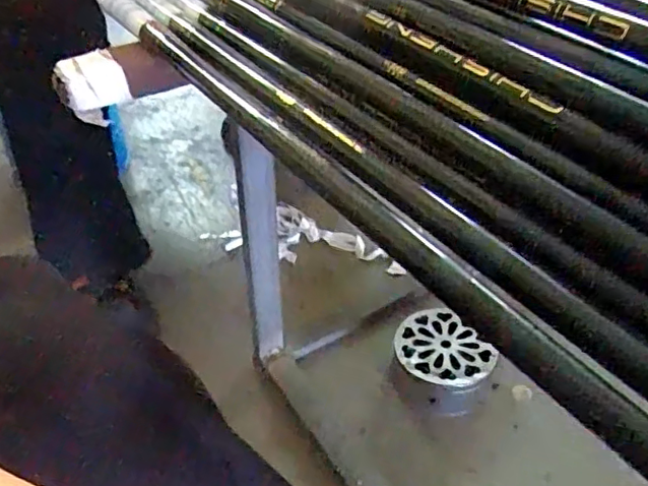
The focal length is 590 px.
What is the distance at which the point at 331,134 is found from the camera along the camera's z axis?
0.306 m

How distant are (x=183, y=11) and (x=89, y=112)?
3.99 inches

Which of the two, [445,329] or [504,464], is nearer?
[504,464]

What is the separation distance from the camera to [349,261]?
39.43 inches

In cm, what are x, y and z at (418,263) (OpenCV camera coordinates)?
(3.8, 0.8, 23.8)

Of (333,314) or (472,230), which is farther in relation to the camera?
(333,314)

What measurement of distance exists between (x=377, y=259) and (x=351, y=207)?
0.725 metres

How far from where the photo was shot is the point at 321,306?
90.1 centimetres

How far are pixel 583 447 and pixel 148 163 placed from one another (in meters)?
0.915

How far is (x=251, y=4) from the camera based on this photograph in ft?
1.321

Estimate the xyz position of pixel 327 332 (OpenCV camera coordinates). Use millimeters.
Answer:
(5, 130, 850)

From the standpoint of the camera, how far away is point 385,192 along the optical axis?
27.6 centimetres

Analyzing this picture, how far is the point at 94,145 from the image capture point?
849 mm

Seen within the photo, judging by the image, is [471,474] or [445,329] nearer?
[471,474]

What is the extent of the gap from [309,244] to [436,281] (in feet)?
2.580

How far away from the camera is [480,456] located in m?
0.746

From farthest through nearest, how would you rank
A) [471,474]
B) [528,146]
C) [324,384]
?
1. [324,384]
2. [471,474]
3. [528,146]

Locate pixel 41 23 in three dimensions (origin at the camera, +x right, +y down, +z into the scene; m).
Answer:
(-0.378, -0.293, 0.788)

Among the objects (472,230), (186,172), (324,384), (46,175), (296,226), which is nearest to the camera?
(472,230)

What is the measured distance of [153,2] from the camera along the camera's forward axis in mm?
441

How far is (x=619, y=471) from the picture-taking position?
694mm

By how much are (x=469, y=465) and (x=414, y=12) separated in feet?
1.939

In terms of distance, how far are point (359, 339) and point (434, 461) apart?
0.191 meters
